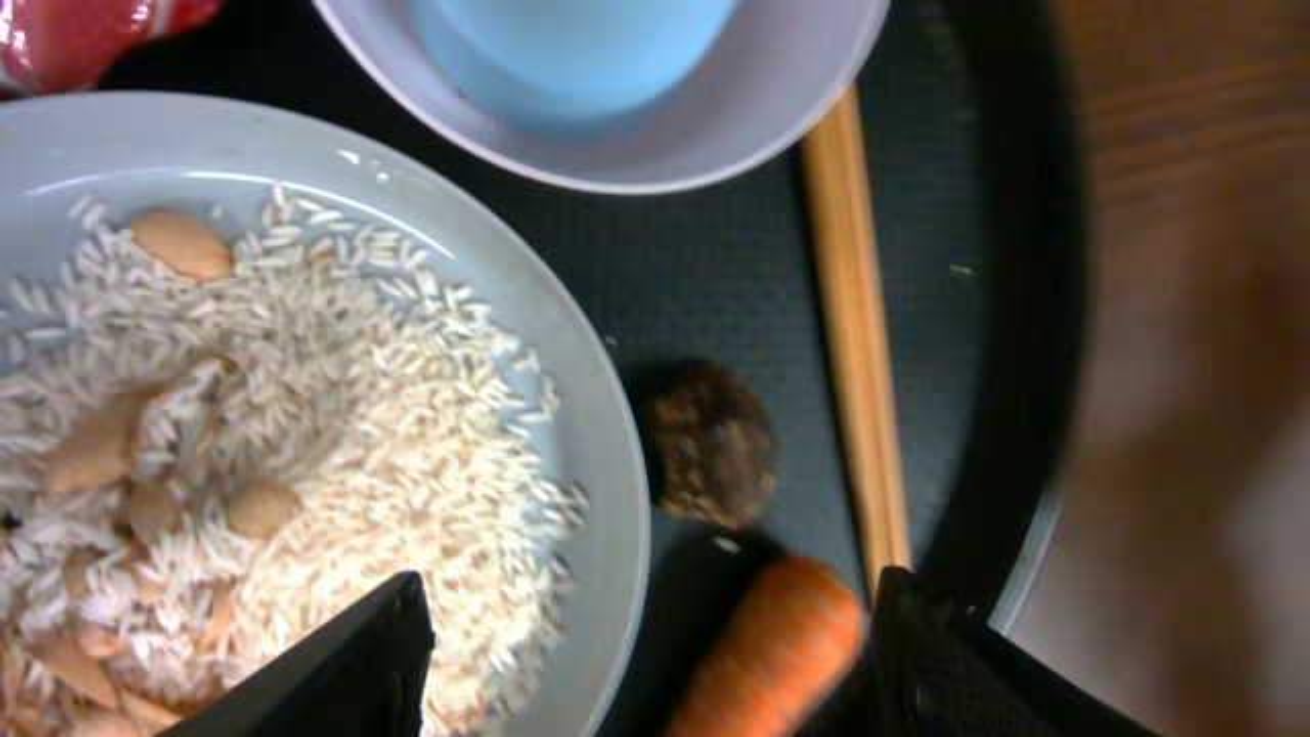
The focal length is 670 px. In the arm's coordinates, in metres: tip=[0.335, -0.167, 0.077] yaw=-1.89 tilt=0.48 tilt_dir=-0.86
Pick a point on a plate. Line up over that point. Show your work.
Plate: at (144, 150)
Spot straight below the gripper: (572, 486)
Gap right in the picture ~ -0.089 m
Gap up in the picture ~ 0.075 m
Picture right, in the arm's axes = (cos(yaw), sin(yaw)) = (cos(-1.89), sin(-1.89)) = (-0.314, -0.949)
Picture up, in the arm's axes = (-sin(yaw), cos(yaw)) = (0.949, -0.314)
Move = gap right * picture right + gap up * picture up = -0.089 * (-0.314, -0.949) + 0.075 * (0.949, -0.314) = (0.099, 0.061) m
New position = tip + move = (0.335, -0.167) + (0.099, 0.061) = (0.434, -0.106) m
Length of the move = sqrt(0.099**2 + 0.061**2) = 0.116 m
Lined up to begin with (within 0.02 m)? 0.116 >= 0.02, so no
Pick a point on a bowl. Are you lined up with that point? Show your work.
Bowl: at (770, 78)
Spot straight below the gripper: (572, 486)
Gap right in the picture ~ 0.036 m
Gap up in the picture ~ 0.093 m
Picture right, in the arm's axes = (cos(yaw), sin(yaw)) = (cos(-1.89), sin(-1.89)) = (-0.314, -0.949)
Picture up, in the arm's axes = (-sin(yaw), cos(yaw)) = (0.949, -0.314)
Move = gap right * picture right + gap up * picture up = 0.036 * (-0.314, -0.949) + 0.093 * (0.949, -0.314) = (0.077, -0.063) m
New position = tip + move = (0.335, -0.167) + (0.077, -0.063) = (0.412, -0.230) m
Length of the move = sqrt(0.077**2 + (-0.063)**2) = 0.099 m
Lined up (within 0.02 m)? 0.099 >= 0.02, so no
